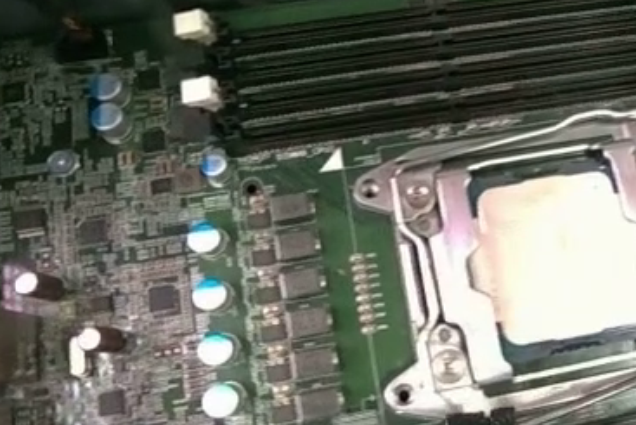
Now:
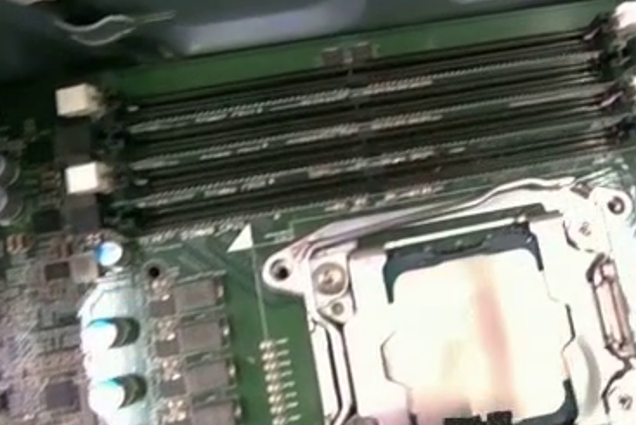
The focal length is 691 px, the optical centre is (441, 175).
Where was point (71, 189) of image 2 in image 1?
[185, 100]
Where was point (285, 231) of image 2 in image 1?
[372, 155]
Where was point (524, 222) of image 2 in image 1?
[598, 150]
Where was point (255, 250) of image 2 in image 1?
[345, 172]
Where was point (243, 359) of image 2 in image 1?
[333, 271]
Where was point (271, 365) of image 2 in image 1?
[360, 276]
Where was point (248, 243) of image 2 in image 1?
[338, 165]
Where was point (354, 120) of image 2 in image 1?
[437, 57]
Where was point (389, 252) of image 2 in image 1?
[472, 173]
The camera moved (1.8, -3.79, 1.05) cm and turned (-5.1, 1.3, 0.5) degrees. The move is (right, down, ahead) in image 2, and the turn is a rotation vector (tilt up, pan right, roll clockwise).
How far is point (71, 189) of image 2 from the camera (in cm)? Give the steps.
Same point in image 1: (185, 100)
Lens distortion: small
With the camera's turn undone = (185, 100) rotated by (5.1, -1.3, -0.5) degrees = (162, 38)
Shift in y = 38 - 189 = -151 px
Pixels from centre = 38 - 175 = -137 px
Depth = (focal length * move down - pixels from centre * move ahead) / shift = (691 * (-3.79) - (-137) * 1.05) / (-151) = (-2618.89 - (-143.85)) / (-151) = -2475.04 / (-151) = 16.4 cm
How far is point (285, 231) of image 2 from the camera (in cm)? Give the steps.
Same point in image 1: (372, 155)
Lens distortion: small
With the camera's turn undone = (372, 155) rotated by (5.1, -1.3, -0.5) degrees = (355, 94)
Shift in y = 94 - 231 = -137 px
Pixels from centre = 94 - 175 = -81 px
Depth = (focal length * move down - pixels from centre * move ahead) / shift = (691 * (-3.79) - (-81) * 1.05) / (-137) = (-2618.89 - (-85.05)) / (-137) = -2533.84 / (-137) = 18.5 cm
